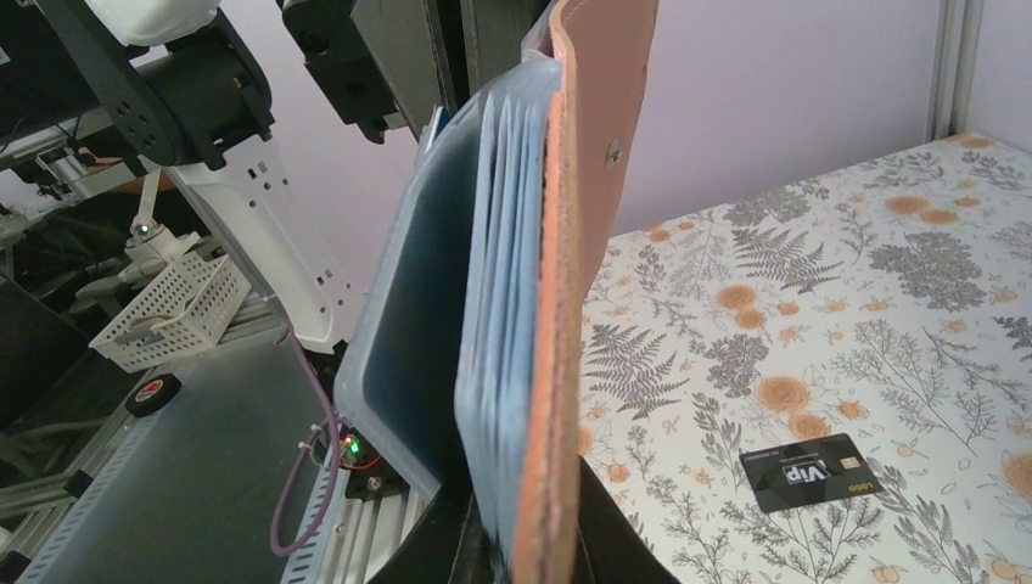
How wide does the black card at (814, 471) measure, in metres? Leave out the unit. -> 0.049
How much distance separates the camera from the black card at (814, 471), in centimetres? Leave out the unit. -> 40.0
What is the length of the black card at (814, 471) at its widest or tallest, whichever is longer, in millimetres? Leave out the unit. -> 85
